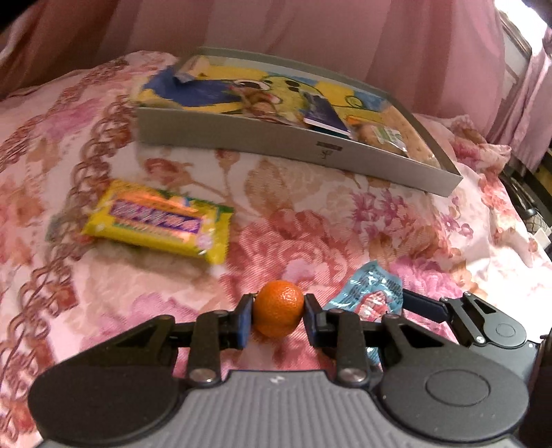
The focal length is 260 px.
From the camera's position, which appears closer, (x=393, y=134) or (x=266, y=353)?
(x=266, y=353)

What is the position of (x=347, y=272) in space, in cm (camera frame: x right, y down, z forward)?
(6.3, 2.9, 22.6)

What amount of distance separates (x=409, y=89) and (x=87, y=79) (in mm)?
701

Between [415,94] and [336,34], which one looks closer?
[336,34]

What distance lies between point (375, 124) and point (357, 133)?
26mm

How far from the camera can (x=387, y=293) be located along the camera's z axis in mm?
210

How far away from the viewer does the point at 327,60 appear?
0.47 meters

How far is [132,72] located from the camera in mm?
252

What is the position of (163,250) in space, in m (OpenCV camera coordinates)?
(-0.086, 0.008, 0.177)

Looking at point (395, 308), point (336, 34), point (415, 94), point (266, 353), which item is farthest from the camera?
point (415, 94)

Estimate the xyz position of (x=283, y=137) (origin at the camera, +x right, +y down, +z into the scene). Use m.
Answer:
(0.004, -0.086, 0.203)

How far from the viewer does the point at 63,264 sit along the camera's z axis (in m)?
0.14

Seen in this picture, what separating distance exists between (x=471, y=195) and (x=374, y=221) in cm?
21.3

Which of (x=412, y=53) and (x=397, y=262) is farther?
(x=412, y=53)

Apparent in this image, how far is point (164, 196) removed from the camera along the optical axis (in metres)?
0.18

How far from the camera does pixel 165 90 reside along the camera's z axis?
21.2 cm

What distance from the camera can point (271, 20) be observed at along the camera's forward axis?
40.0 centimetres

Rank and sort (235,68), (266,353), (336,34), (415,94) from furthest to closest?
(415,94) → (336,34) → (235,68) → (266,353)

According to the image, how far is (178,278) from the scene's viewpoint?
0.560 feet

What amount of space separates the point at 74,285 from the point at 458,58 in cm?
67.3

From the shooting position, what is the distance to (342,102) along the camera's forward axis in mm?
358

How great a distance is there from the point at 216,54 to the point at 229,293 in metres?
0.38

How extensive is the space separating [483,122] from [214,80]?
551 millimetres
